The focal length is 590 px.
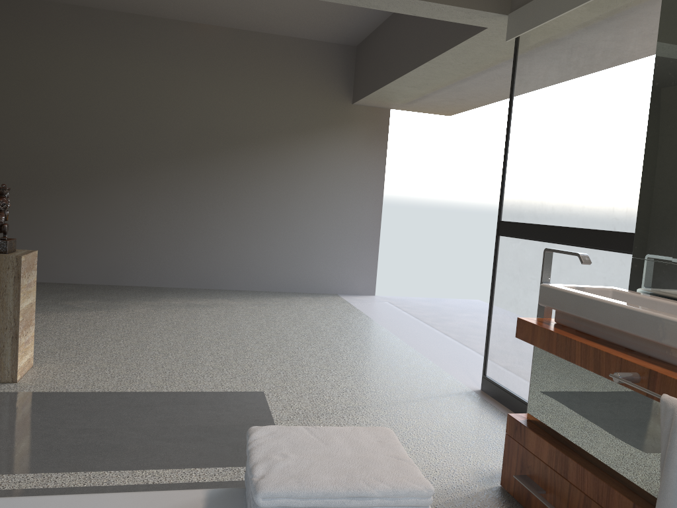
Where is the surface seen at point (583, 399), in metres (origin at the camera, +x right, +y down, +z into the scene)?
(0.85, 0.53, 2.03)

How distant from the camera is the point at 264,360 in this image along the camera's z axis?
4032 millimetres

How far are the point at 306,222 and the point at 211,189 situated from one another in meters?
1.18

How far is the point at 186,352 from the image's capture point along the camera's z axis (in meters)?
4.08

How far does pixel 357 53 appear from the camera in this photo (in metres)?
6.97

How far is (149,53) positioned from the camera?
21.3ft

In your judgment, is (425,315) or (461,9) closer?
(461,9)

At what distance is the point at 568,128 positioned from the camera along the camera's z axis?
17.7 ft

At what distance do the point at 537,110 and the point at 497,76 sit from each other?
0.98 meters

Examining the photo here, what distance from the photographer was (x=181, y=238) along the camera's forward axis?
22.1 ft

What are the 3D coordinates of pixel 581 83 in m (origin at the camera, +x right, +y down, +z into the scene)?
(2.21, -1.50, 5.33)

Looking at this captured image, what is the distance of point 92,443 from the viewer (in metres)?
2.52

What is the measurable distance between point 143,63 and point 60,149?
4.28ft

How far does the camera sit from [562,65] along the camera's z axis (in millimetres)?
8576

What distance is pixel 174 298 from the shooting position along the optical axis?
608 cm

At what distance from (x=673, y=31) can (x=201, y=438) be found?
260cm

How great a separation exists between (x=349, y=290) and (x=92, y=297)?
9.72 ft

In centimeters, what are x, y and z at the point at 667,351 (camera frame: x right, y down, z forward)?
(99, 31, 176)

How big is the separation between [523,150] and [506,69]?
4.53 feet

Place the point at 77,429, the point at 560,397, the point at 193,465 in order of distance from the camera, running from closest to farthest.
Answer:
the point at 560,397 → the point at 193,465 → the point at 77,429

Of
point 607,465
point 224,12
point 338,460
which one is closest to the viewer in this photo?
point 338,460

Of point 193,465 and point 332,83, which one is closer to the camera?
point 193,465
